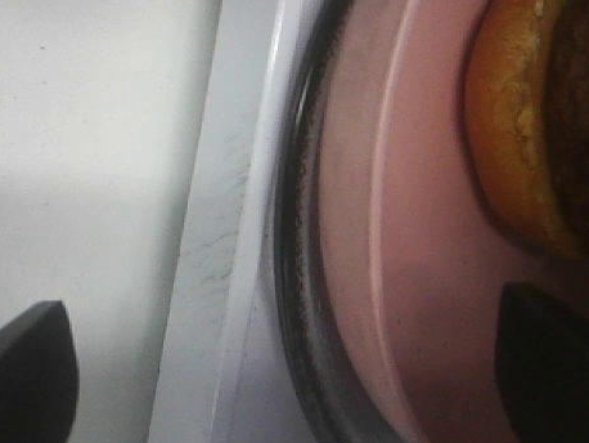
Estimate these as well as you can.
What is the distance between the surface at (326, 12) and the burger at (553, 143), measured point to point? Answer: About 7.3 centimetres.
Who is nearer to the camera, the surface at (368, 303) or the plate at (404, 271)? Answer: The surface at (368, 303).
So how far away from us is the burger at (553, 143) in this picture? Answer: About 17.9 centimetres.
